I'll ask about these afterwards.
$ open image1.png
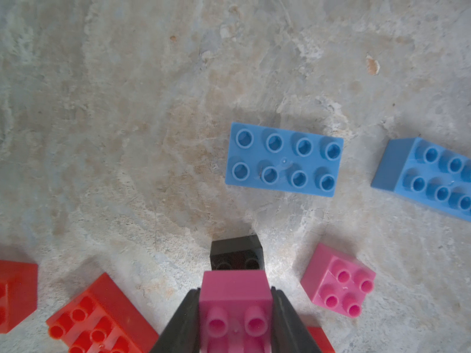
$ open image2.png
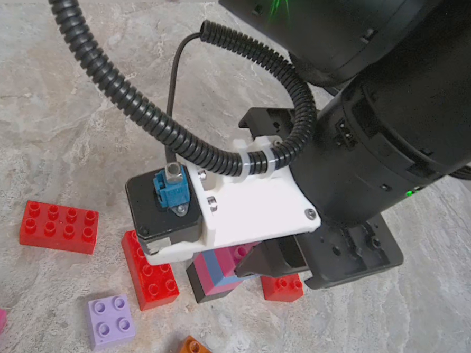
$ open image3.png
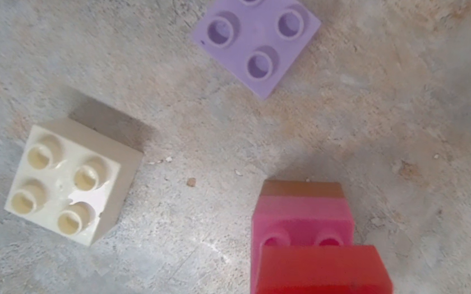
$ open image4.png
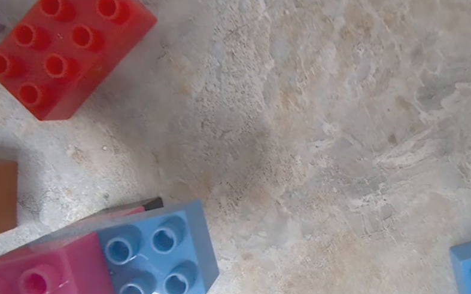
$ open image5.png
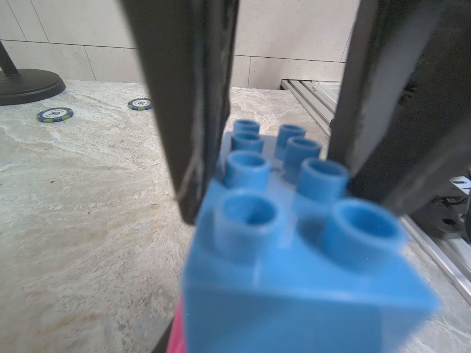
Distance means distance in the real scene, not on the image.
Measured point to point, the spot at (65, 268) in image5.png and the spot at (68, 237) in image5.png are 2.3 centimetres apart.
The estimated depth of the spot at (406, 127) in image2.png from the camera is 16.0 centimetres.
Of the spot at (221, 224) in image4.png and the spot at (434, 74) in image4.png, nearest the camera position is the spot at (434, 74) in image4.png.
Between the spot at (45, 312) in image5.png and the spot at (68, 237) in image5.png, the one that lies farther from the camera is the spot at (68, 237) in image5.png.
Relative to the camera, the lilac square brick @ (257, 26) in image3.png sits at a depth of 12.6 centimetres.
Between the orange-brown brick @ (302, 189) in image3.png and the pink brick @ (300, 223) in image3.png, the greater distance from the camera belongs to the orange-brown brick.
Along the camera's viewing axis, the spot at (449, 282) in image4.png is 19.1 centimetres out.
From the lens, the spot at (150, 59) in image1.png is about 10.9 centimetres away.
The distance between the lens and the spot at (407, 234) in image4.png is 19.4 centimetres.
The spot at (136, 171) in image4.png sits 22.3 centimetres from the camera.
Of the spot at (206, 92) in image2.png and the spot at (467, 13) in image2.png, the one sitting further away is the spot at (206, 92) in image2.png.
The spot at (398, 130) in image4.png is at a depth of 19.1 centimetres.
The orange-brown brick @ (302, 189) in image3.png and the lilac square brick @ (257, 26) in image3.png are 5.8 centimetres apart.
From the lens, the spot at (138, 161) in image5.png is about 20.5 centimetres away.
